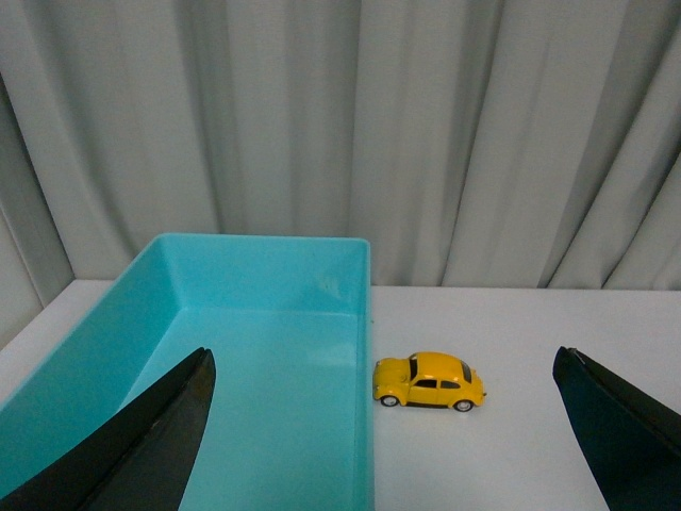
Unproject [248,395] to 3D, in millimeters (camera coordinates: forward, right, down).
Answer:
(407, -88, 128)

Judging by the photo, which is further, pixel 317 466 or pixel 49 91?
pixel 49 91

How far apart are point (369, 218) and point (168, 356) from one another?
273 millimetres

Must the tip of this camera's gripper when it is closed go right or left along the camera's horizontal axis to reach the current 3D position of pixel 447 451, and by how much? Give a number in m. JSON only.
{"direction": "right", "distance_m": 0.083}

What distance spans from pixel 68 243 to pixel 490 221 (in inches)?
20.78

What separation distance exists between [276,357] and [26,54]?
15.18 inches

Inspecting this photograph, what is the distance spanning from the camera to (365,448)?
0.258m

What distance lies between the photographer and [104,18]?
39.7 cm

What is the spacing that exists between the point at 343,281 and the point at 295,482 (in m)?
0.223

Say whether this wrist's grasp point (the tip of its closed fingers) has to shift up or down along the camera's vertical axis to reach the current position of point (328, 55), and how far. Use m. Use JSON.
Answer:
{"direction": "up", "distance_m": 0.223}

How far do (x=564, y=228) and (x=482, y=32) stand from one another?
9.97 inches

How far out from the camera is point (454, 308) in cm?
53.5

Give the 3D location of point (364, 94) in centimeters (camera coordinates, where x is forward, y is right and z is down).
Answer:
(42.2, 2.4, -16.7)

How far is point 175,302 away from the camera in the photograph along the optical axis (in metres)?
0.506

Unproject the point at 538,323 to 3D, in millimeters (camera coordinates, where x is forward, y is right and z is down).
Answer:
(511, 240, 74)

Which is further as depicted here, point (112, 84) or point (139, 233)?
point (139, 233)

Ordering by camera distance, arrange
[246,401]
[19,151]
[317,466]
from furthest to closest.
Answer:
[19,151], [246,401], [317,466]

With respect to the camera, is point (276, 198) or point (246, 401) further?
point (276, 198)

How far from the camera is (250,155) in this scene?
0.463 m

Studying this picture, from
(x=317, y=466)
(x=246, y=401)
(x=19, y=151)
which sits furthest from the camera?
(x=19, y=151)

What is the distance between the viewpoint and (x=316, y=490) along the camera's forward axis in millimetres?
327

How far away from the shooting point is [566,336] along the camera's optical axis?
1.614 feet

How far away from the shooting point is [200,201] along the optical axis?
48.7 centimetres

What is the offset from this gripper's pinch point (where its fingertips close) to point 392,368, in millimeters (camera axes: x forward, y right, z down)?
(304, 41, 81)

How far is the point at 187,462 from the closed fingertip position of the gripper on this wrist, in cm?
4.7

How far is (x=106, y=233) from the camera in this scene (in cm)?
52.2

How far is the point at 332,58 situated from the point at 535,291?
39.2cm
